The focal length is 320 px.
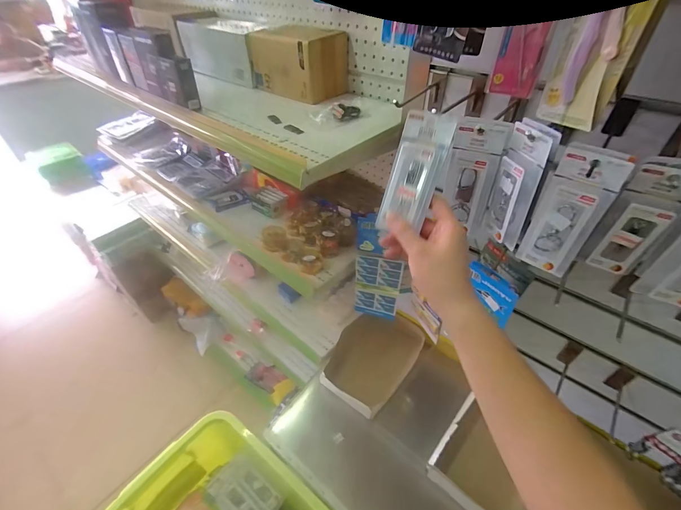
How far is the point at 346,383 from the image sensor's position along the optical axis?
815 mm

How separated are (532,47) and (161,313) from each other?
2.104 metres

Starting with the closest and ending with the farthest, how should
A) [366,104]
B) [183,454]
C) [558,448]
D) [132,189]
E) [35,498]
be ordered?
1. [558,448]
2. [366,104]
3. [183,454]
4. [35,498]
5. [132,189]

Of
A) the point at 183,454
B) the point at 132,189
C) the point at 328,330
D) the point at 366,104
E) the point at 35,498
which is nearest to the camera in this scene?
the point at 366,104

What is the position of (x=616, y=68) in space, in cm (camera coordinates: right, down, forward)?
(26.3, -17.7, 30.5)

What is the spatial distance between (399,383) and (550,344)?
349 millimetres

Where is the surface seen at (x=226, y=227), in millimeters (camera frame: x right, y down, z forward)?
(-318, -76, 896)

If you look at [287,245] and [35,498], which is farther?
[35,498]

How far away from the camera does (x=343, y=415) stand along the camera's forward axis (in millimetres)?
747

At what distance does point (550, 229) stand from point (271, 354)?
110.3 cm

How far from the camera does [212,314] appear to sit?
1628 millimetres

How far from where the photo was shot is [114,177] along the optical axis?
2.243m

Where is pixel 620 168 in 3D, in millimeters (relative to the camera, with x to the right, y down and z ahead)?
(278, -86, 318)

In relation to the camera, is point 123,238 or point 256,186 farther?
point 123,238

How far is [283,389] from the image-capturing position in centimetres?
140.7

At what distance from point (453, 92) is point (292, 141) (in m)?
0.283

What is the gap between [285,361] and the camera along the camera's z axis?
1216 millimetres

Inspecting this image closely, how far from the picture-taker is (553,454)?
0.283 metres

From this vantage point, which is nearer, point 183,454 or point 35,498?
point 183,454

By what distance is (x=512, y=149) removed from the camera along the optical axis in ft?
1.310

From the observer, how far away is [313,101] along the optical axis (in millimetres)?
744

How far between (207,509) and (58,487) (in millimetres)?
1054

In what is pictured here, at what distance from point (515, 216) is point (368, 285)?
37.4 centimetres
